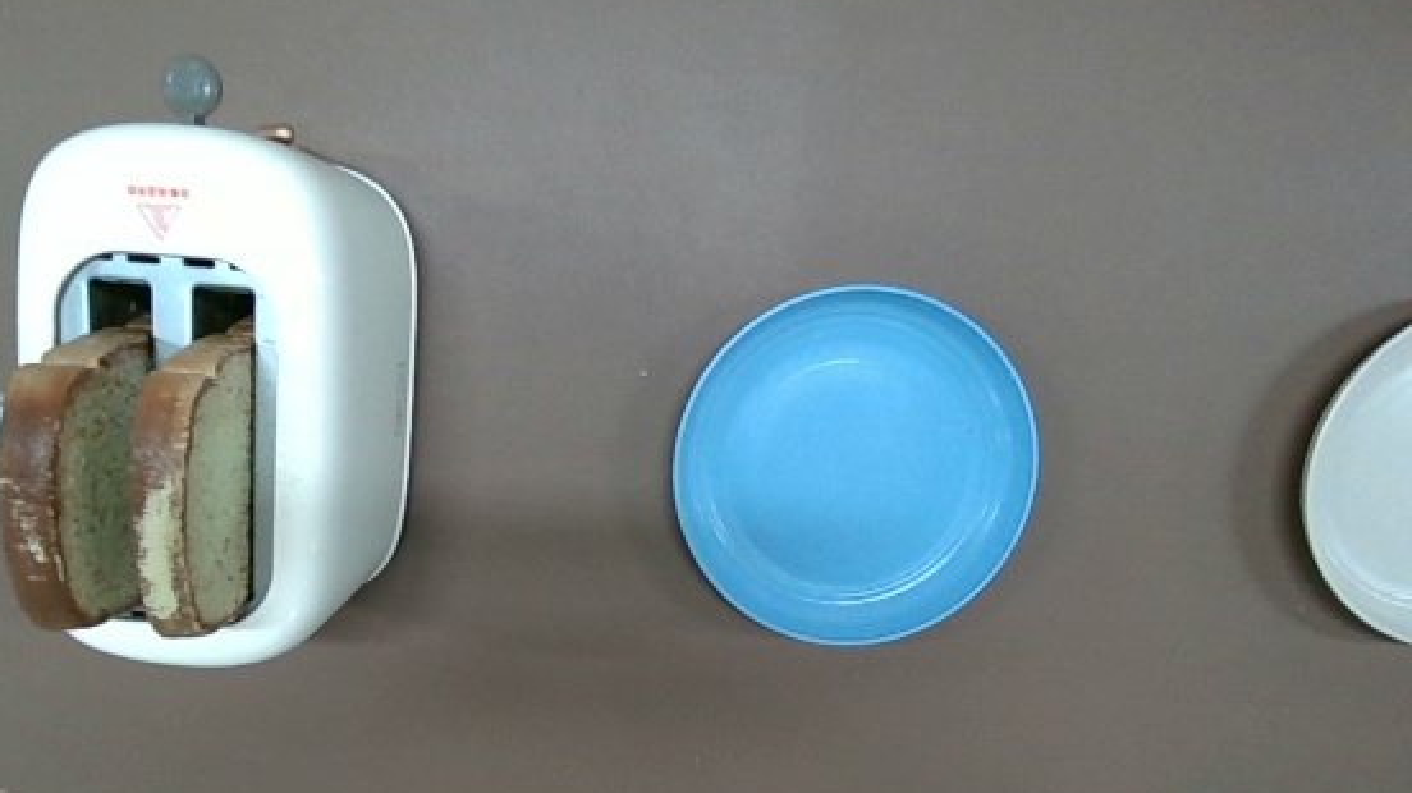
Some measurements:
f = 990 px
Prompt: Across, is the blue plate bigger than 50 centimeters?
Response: No

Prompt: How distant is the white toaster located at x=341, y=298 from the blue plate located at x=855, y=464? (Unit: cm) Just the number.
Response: 29.8

